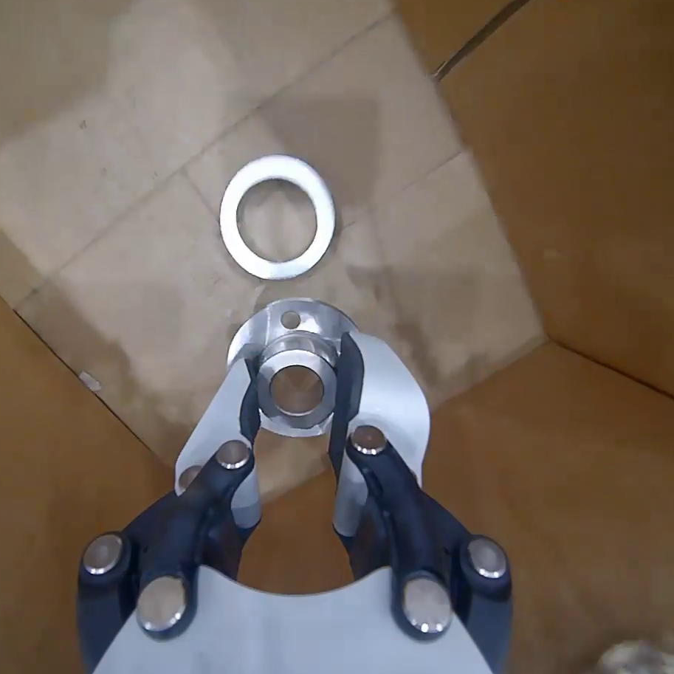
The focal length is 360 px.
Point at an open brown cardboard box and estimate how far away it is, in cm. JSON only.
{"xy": [660, 214], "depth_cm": 9.0}
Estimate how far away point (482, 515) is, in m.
0.14
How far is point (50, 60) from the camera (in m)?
0.14
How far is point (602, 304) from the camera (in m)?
0.14
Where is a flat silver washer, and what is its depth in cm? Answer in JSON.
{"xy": [277, 218], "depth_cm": 17.0}
